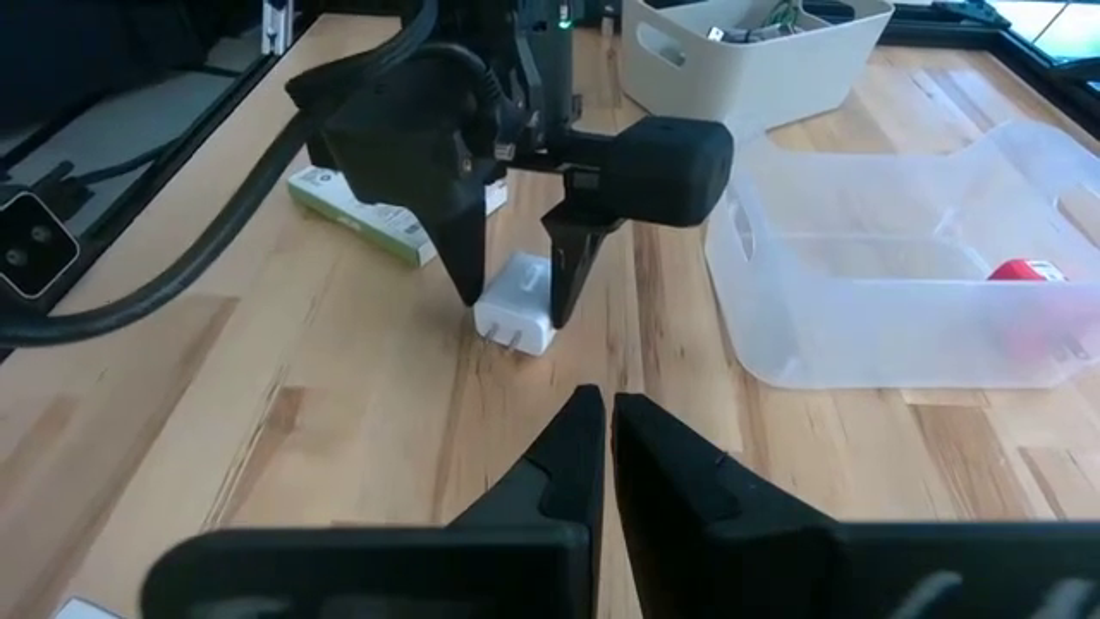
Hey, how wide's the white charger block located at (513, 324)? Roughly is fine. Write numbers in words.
Thirty-seven millimetres.

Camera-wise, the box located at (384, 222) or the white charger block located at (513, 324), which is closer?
The white charger block.

